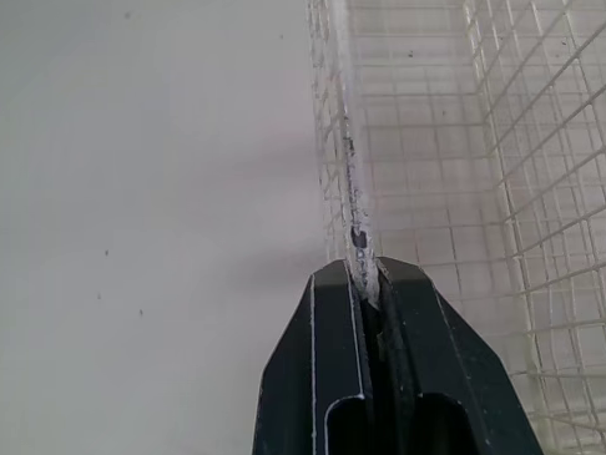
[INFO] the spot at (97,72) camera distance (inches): 8.3
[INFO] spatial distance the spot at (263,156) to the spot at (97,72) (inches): 3.1
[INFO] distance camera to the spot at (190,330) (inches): 7.3
